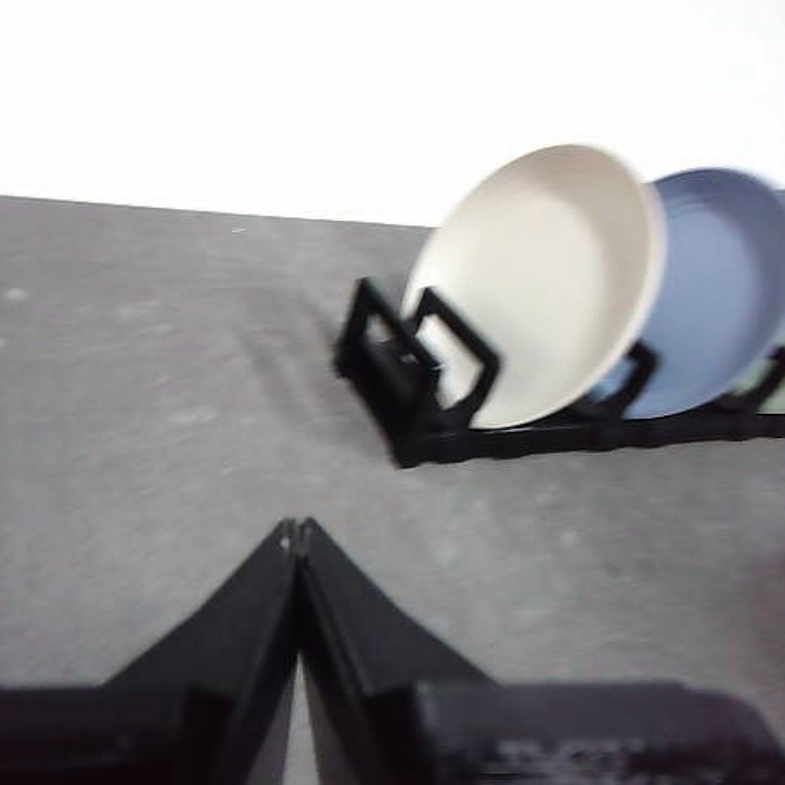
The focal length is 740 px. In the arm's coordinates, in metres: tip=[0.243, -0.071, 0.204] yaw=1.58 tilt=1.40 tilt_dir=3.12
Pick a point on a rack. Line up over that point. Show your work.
Rack: pixel (416, 385)
Going straight down, the gripper lands: below the image
Gap right in the image ≈ 0.107 m
Gap up in the image ≈ 0.320 m
Image right, in the arm's axes = (cos(yaw), sin(yaw)) = (cos(1.58), sin(1.58)) = (-0.009, 1.000)
Image up, in the arm's axes = (-sin(yaw), cos(yaw)) = (-1.000, -0.009)
Move = gap right · image right + gap up · image up = 0.107 · (-0.009, 1.000) + 0.320 · (-1.000, -0.009) = (-0.321, 0.104) m
New position = tip + move = (0.243, -0.071) + (-0.321, 0.104) = (-0.078, 0.033) m
Distance to move = √((-0.321)² + 0.104²) = 0.337 m
Lined up to begin with (within 0.02 m)? 0.337 ≥ 0.02, so no
